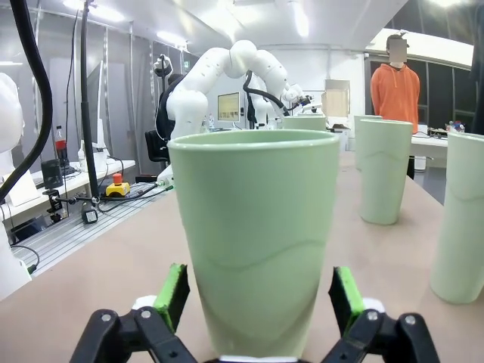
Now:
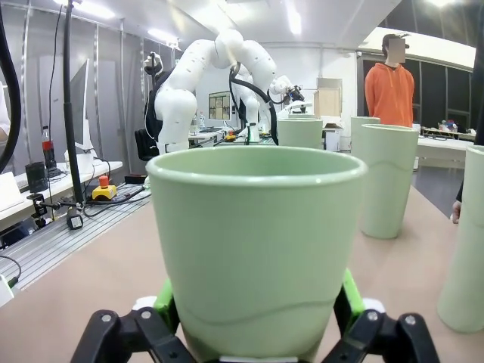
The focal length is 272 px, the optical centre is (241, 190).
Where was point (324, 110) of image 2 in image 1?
[332, 111]
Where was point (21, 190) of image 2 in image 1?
[37, 187]
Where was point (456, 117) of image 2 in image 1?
[463, 118]
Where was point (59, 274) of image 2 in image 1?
[82, 255]
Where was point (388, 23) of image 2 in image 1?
[394, 24]
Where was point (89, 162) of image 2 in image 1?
[103, 161]
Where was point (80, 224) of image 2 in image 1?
[95, 218]
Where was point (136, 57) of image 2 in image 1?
[145, 59]
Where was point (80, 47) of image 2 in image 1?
[90, 49]
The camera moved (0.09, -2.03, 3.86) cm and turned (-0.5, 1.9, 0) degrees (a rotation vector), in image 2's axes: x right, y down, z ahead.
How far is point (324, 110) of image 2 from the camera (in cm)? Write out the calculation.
In image 1: (332, 111)
Lens distortion: too large to triangulate
Estimated depth ≈ 231.4 cm
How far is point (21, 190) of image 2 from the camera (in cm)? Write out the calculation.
In image 1: (37, 187)
Lens distortion: too large to triangulate
Estimated depth ≈ 78.4 cm
